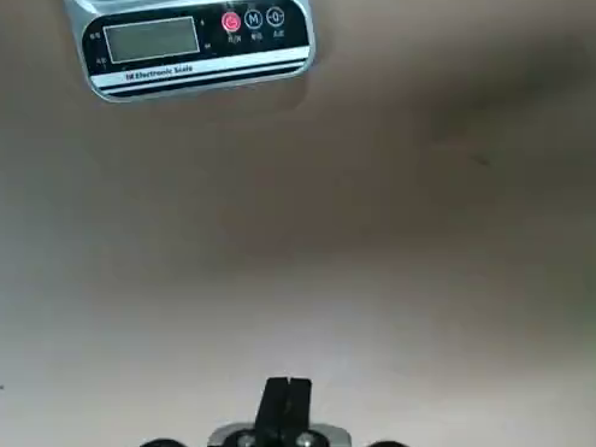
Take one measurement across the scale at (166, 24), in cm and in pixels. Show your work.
True size ~ 14.9 cm
Edges: (72, 28), (312, 28)
Size in pixels = 312 - 72 = 240 px
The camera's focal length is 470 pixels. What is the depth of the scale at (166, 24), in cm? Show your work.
Depth = focal length * true size / size in pixels = 470 * 14.9 / 240 = 29.2 cm
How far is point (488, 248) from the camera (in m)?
0.393
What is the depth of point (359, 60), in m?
0.343
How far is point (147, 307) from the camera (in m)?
0.339
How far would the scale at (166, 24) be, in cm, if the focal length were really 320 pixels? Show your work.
Depth = focal length * true size / size in pixels = 320 * 14.9 / 240 = 19.9 cm
